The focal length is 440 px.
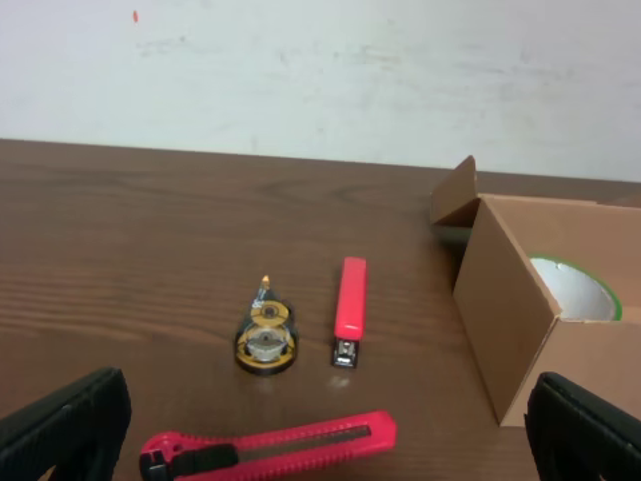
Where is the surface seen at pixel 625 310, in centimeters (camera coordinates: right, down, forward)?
(27.4, 6.3, 38.1)

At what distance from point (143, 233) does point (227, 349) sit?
0.18 m

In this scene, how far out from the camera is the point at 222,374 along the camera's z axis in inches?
11.73

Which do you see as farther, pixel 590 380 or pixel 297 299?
pixel 297 299

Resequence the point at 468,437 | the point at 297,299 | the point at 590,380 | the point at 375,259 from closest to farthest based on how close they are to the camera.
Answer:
the point at 590,380, the point at 468,437, the point at 297,299, the point at 375,259

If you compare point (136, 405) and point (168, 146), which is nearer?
point (136, 405)

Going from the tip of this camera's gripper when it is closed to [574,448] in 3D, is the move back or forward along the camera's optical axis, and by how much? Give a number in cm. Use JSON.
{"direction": "back", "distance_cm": 1.7}

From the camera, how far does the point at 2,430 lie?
6.6 cm

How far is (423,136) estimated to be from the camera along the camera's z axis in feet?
1.95

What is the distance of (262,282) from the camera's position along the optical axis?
1.192 ft

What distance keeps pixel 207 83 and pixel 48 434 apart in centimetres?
54.6

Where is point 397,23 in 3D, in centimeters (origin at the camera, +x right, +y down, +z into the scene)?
(9.2, -26.1, 51.8)

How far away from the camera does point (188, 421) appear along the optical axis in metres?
0.27

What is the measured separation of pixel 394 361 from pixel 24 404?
0.24 metres

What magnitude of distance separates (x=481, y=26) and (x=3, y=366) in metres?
0.58

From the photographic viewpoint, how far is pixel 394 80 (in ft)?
1.82

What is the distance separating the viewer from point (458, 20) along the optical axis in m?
0.52

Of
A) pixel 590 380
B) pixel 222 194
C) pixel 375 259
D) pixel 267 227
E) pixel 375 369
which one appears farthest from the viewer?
pixel 222 194

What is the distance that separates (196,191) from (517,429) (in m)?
0.40

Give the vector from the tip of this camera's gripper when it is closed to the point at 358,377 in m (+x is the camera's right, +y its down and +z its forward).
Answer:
(0.026, 0.063, 0.210)

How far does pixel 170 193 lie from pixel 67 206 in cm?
10.6

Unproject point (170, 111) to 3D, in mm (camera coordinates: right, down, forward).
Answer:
(-199, -170, 575)

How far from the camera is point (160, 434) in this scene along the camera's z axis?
0.25 metres

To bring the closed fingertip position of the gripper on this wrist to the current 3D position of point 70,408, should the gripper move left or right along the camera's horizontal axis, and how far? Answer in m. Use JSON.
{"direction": "left", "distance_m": 0.045}

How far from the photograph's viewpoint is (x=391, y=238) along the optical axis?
46.0 centimetres

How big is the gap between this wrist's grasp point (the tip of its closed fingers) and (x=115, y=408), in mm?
46

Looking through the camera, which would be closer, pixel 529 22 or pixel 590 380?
pixel 590 380
